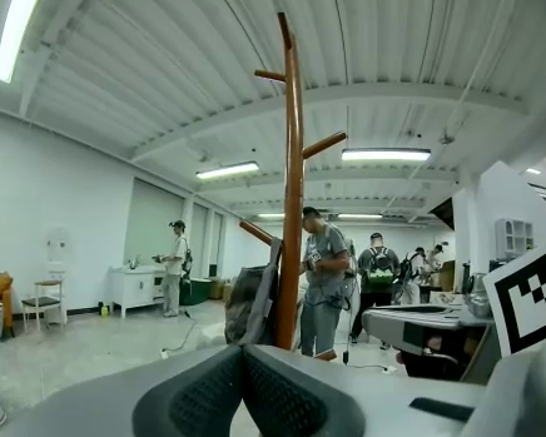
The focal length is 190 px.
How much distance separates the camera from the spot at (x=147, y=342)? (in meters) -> 1.96 meters
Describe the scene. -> A wooden coat stand with a grey garment or bag hanging on it rises in front of the gripper in a large white room. Several people stand in the background, some wearing caps and backpacks. A white cabinet and a chair are along the left wall, and more furniture is on the right.
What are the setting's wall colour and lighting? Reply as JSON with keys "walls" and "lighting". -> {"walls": "white", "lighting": "long ceiling lights"}
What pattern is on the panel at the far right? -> It has a black and white blocky square marker pattern, like a fiducial tag.
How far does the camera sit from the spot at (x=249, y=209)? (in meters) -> 6.71 meters
